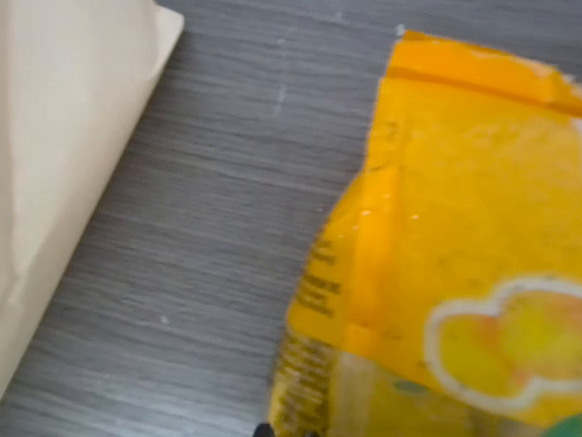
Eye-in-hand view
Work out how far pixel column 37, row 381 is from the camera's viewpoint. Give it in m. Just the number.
0.132

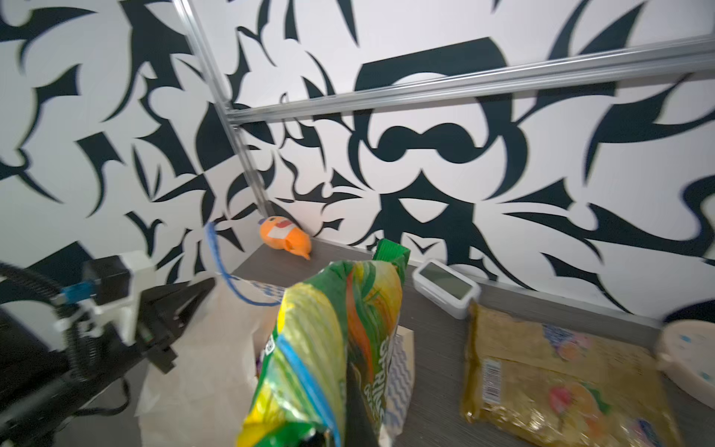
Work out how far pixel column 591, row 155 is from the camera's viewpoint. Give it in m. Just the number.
0.405

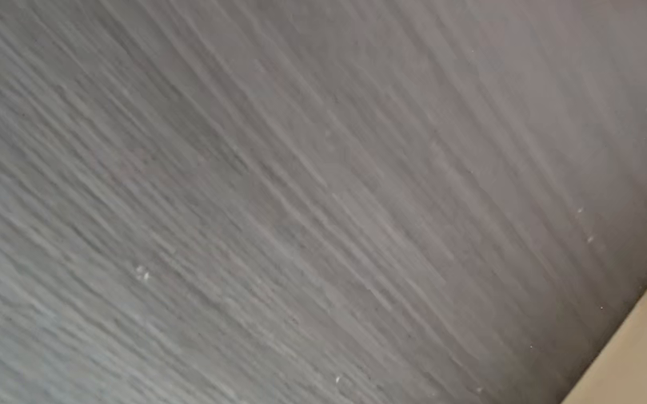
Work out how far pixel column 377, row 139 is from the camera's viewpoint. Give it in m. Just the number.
0.182

